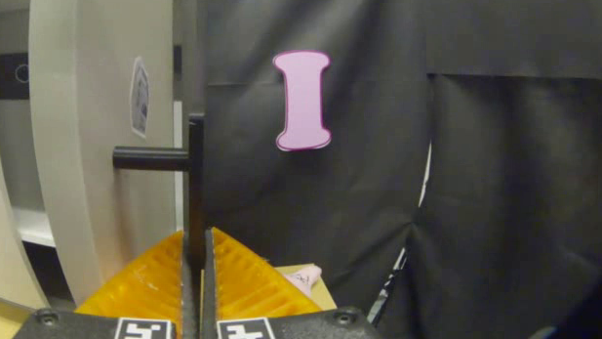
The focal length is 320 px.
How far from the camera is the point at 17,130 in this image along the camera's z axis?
20.16 inches

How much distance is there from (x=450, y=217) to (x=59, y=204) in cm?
110.6

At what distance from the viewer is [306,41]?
86.1cm

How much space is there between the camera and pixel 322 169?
101.9 centimetres

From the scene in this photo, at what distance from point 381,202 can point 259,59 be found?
710mm

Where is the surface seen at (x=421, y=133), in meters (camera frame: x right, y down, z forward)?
(0.442, -0.120, 1.062)

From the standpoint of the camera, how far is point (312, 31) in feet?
2.81

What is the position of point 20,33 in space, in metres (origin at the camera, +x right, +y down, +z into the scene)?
(-0.627, -0.339, 0.430)

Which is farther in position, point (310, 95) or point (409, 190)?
point (409, 190)

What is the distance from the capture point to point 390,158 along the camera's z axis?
106.9 centimetres

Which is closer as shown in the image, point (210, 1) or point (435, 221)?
point (210, 1)

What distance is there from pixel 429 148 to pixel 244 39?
2.558 ft

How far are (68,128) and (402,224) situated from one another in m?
1.25

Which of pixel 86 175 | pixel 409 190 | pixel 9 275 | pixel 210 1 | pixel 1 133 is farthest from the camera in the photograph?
pixel 409 190

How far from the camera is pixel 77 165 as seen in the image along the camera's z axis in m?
0.07

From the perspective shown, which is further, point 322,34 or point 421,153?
point 421,153

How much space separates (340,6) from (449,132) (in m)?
0.58

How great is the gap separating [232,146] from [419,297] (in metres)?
1.01

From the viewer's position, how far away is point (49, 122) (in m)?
0.07

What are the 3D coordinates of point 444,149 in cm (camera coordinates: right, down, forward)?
(50.1, -4.7, 99.8)

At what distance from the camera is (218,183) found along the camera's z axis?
92.6cm

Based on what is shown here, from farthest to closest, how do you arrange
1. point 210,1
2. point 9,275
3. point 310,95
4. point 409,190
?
point 409,190 → point 310,95 → point 210,1 → point 9,275

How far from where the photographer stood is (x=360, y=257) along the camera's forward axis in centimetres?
120.7
